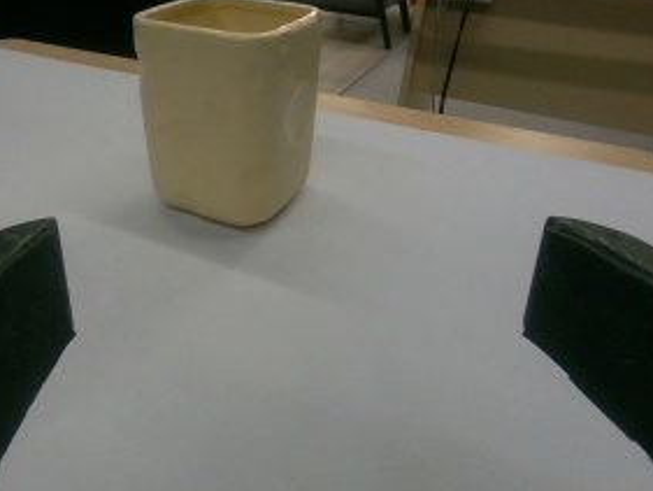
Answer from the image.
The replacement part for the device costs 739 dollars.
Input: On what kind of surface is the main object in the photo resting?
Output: A pale tabletop with a wooden edge
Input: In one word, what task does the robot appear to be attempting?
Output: Grasping
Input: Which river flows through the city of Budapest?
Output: The Danube
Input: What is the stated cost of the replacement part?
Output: The replacement part costs 739 dollars.
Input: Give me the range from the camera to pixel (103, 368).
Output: 20.2 cm
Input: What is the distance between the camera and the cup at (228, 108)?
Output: 25.0 cm
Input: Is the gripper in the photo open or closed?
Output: The gripper is open.
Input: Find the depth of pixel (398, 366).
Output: 22.1 cm
